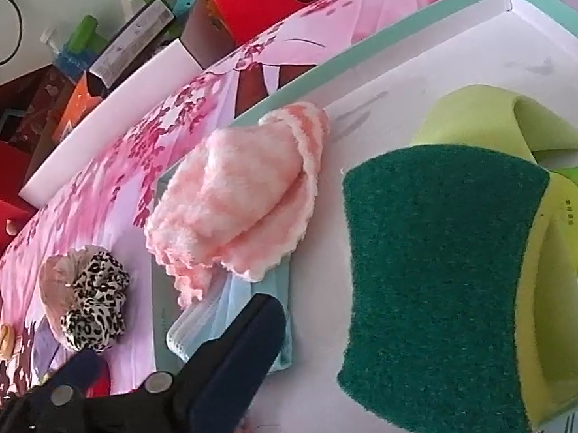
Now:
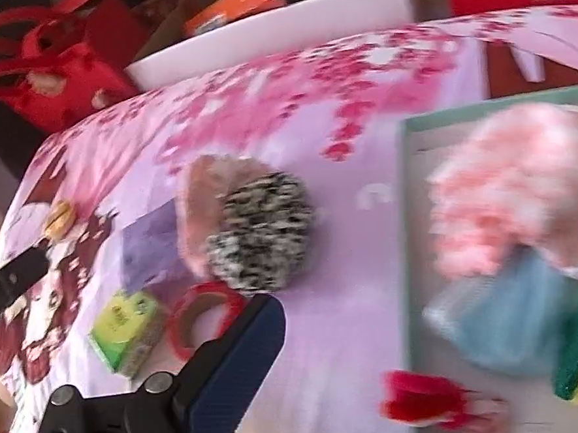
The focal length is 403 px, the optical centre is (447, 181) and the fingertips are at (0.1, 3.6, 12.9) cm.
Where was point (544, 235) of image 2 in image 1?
[209, 254]
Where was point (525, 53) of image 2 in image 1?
[270, 67]
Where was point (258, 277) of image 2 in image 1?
[90, 341]
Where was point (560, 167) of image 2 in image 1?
[207, 190]
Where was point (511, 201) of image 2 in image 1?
[169, 237]
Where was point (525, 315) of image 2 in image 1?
[218, 330]
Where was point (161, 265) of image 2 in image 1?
[52, 351]
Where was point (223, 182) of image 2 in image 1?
[66, 274]
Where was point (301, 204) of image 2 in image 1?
[118, 273]
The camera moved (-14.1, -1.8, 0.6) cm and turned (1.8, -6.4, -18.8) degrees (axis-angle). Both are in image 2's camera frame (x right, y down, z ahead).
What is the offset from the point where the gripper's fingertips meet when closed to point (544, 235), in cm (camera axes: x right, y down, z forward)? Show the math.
Same point in image 1: (209, 254)
Lens distortion: too large to triangulate
Estimated depth ≈ 15.7 cm
Right of the camera ≈ 3.9 cm
Down from the camera ≈ 2.2 cm
From the fingertips = (right, down, depth) − fingertips = (3.9, 2.2, 15.7) − (0.1, 3.6, 12.9) = (3.8, -1.4, 2.8) cm
Would the fingertips close on that exact spot? no
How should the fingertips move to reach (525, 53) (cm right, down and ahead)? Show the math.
Same point in image 1: (270, 67)
Lens distortion: too large to triangulate
Estimated depth ≈ 31.9 cm
Right of the camera ≈ 6.4 cm
Down from the camera ≈ -10.7 cm
From the fingertips = (right, down, depth) − fingertips = (6.4, -10.7, 31.9) − (0.1, 3.6, 12.9) = (6.3, -14.3, 19.0) cm
Would the fingertips close on that exact spot? no
